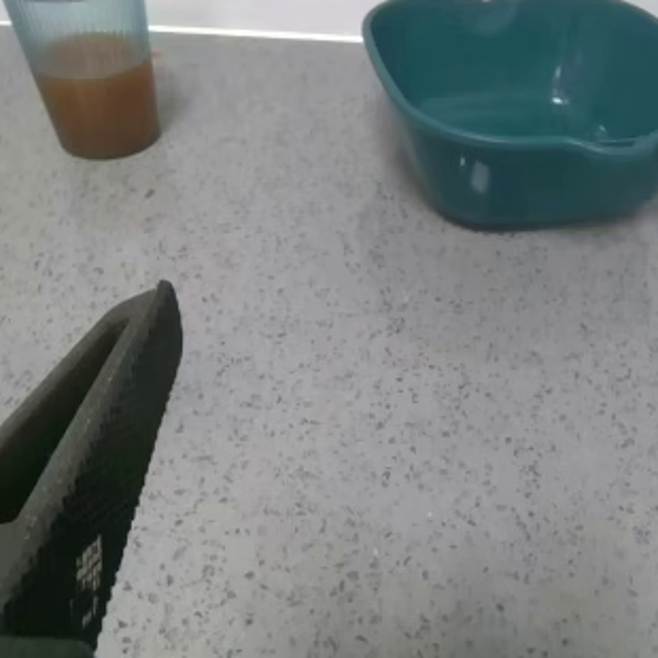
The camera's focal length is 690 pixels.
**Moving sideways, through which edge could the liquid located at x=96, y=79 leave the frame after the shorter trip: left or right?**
Left

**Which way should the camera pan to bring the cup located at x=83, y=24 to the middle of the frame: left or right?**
Left

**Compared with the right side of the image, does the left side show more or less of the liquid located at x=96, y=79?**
More

